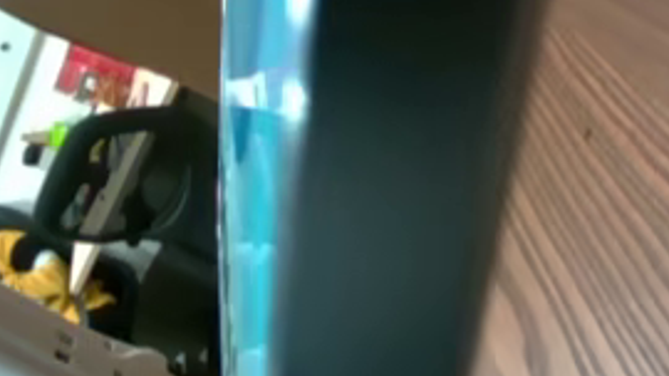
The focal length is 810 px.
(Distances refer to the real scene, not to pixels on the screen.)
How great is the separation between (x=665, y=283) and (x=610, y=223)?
47mm

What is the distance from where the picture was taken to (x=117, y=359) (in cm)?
36.8

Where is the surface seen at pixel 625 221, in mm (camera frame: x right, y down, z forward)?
(134, 16, 389)

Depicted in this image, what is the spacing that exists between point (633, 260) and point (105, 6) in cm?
59.9

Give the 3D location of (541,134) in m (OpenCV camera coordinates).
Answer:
(0.114, -0.030, 0.465)

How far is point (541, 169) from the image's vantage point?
0.46m

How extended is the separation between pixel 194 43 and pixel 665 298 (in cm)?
59.6

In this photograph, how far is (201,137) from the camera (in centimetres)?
203.1

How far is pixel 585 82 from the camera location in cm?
44.5

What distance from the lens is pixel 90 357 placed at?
1.165 feet

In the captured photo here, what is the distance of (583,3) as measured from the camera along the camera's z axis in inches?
18.50

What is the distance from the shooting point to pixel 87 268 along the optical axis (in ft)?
7.75

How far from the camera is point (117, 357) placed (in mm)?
370

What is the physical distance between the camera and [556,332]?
405mm

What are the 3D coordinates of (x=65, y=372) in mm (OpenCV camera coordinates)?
(-116, 80, 336)

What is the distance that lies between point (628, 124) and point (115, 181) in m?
1.90
